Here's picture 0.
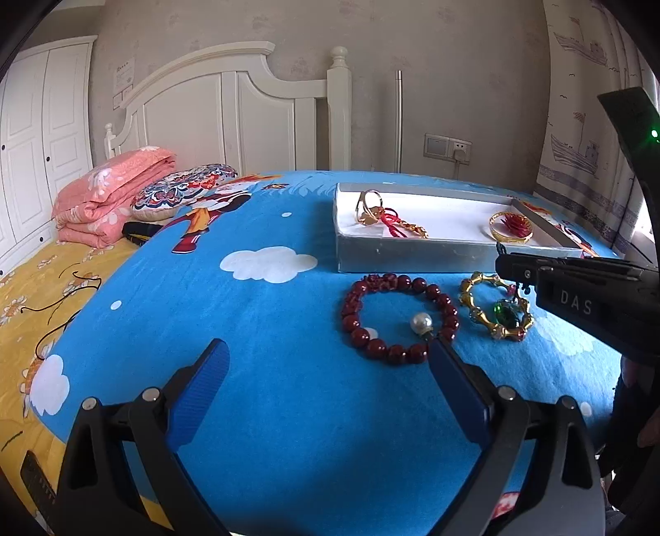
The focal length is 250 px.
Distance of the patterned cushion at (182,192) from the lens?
589 mm
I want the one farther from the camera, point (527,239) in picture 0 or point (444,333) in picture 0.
point (527,239) in picture 0
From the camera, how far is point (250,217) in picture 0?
322 mm
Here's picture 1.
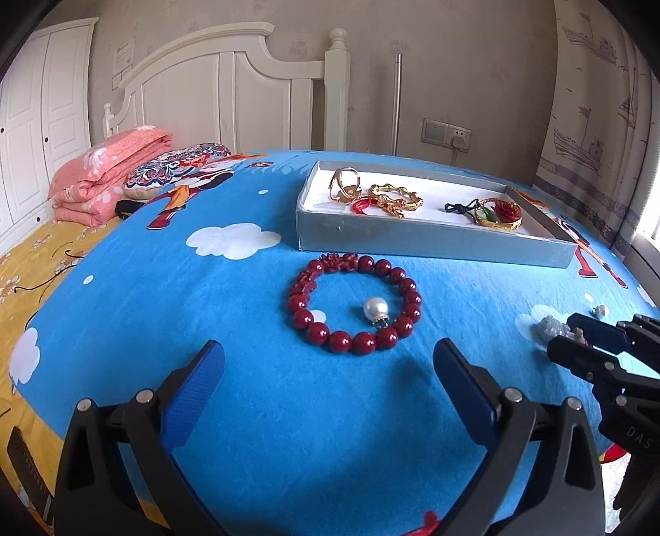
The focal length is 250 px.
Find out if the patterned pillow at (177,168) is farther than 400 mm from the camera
yep
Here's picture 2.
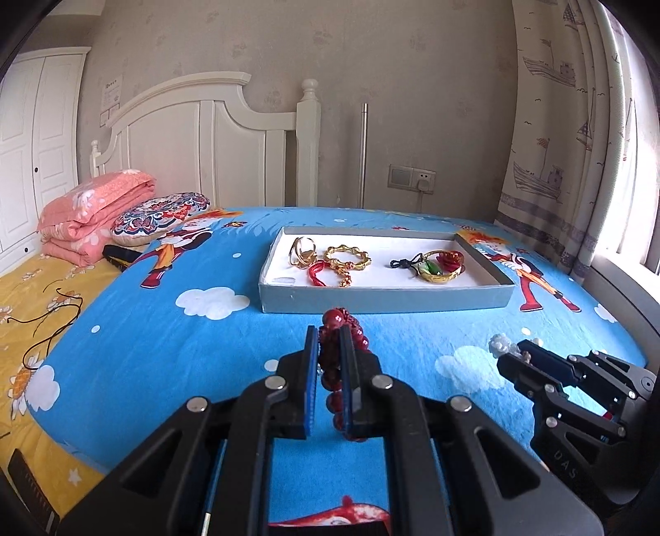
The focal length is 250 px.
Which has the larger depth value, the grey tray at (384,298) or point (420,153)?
point (420,153)
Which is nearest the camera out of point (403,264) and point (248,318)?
point (248,318)
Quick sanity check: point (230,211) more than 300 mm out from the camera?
yep
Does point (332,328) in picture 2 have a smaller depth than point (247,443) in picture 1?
nope
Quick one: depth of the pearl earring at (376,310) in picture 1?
136 mm
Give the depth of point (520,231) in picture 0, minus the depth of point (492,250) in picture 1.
74 mm
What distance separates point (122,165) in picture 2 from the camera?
1003 mm
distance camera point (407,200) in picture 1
288 mm
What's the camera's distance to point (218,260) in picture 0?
231 mm
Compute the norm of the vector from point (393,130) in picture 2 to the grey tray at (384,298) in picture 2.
800 mm
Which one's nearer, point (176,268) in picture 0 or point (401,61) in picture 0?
point (176,268) in picture 0
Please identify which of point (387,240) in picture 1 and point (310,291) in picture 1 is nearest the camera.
point (310,291) in picture 1
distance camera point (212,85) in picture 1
757 mm
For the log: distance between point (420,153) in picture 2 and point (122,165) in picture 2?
1542 mm
